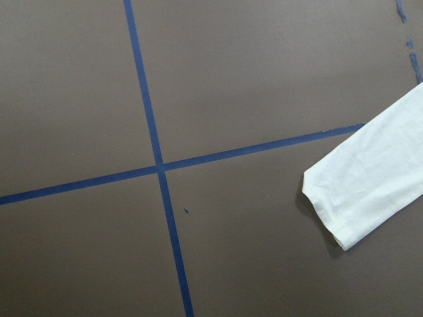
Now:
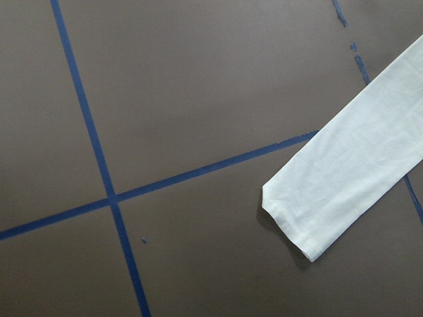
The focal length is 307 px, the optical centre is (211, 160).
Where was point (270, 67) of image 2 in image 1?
[324, 55]
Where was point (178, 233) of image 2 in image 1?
[219, 207]
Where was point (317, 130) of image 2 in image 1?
[363, 123]
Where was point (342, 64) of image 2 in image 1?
[396, 60]
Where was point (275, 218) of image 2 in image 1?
[314, 204]
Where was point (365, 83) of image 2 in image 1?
[417, 82]
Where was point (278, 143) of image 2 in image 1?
[324, 132]
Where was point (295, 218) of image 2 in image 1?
[333, 206]
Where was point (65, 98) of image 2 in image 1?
[123, 65]
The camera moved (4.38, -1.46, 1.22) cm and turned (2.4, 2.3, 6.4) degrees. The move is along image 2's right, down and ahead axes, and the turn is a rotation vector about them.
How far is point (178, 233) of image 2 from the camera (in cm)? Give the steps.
In image 1: (219, 207)
Lens distortion: small
With the camera's turn undone = (219, 207) rotated by (-2.4, -2.3, -6.4) degrees = (213, 220)
Parallax in x = 213 - 178 = 35 px
Pixels from centre = 213 - 211 = 2 px
Depth = (focal length * move right - pixels from centre * move ahead) / parallax = (307 * 4.38 - 2 * 1.22) / 35 = (1344.66 - 2.44) / 35 = 1342.22 / 35 = 38.3 cm
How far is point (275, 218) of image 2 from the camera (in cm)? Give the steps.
In image 1: (314, 204)
Lens distortion: small
With the camera's turn undone = (314, 204) rotated by (-2.4, -2.3, -6.4) degrees = (306, 205)
Parallax in x = 306 - 275 = 31 px
Pixels from centre = 306 - 211 = 95 px
Depth = (focal length * move right - pixels from centre * move ahead) / parallax = (307 * 4.38 - 95 * 1.22) / 31 = (1344.66 - 115.9) / 31 = 1228.76 / 31 = 39.6 cm
